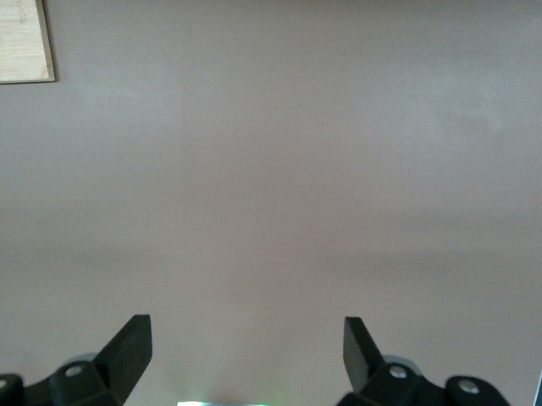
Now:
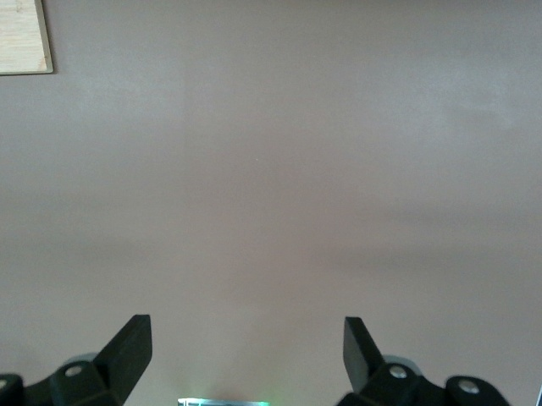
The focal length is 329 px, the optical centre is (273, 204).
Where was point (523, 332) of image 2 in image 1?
[518, 332]
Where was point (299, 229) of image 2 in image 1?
[296, 232]
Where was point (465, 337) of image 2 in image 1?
[461, 338]
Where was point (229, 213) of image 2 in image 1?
[227, 217]
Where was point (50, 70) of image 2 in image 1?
[52, 79]
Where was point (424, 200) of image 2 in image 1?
[418, 203]
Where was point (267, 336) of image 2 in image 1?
[265, 337]
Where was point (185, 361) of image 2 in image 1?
[184, 363]
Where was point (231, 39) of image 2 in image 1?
[228, 47]
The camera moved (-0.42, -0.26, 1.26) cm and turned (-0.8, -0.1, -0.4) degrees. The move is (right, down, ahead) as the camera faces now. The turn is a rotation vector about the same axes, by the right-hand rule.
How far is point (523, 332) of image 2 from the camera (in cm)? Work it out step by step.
In image 1: (518, 332)
Lens distortion: small
Corrected for the turn = (518, 332) rotated by (0.8, 0.1, 0.4) degrees = (517, 329)
Parallax in x = 517 - 523 = -6 px, too small to triangulate
Estimated depth ≈ 66.2 cm
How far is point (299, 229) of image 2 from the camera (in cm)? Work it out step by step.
In image 1: (296, 232)
Lens distortion: small
Corrected for the turn = (296, 232) rotated by (0.8, 0.1, 0.4) degrees = (296, 228)
Parallax in x = 296 - 299 = -3 px, too small to triangulate
Estimated depth ≈ 61.3 cm
